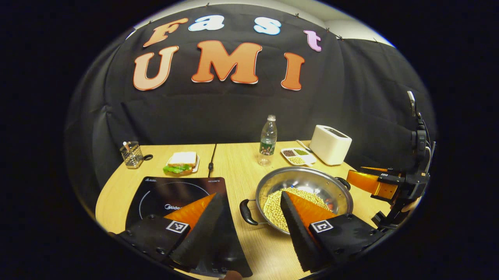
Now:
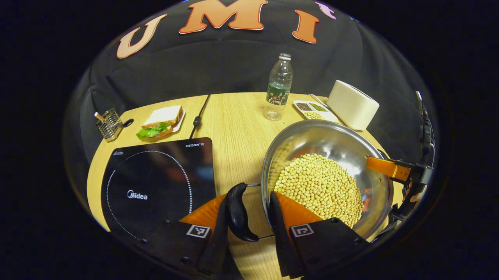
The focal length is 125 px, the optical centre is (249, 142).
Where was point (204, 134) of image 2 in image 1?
[216, 175]
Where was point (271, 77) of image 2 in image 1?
[262, 134]
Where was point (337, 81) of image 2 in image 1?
[316, 127]
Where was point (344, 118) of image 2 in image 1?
[322, 157]
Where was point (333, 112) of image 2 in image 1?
[314, 153]
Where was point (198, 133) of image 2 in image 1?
[212, 174]
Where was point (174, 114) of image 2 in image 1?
[193, 159]
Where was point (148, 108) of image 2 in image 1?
[165, 148]
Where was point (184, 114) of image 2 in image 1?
[199, 159]
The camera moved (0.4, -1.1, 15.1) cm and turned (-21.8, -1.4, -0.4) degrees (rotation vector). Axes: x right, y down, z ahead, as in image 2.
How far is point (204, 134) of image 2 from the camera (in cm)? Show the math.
Match in image 1: (216, 175)
Lens distortion: too large to triangulate
Depth ≈ 29.5 cm
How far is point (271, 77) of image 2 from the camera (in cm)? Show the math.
Match in image 1: (262, 134)
Lens distortion: too large to triangulate
Depth ≈ 29.4 cm
